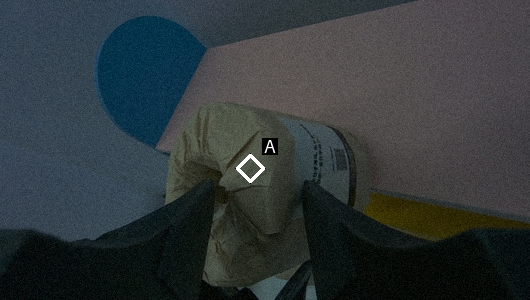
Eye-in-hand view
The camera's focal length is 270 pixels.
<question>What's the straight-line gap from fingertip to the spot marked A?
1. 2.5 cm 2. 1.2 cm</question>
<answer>1</answer>
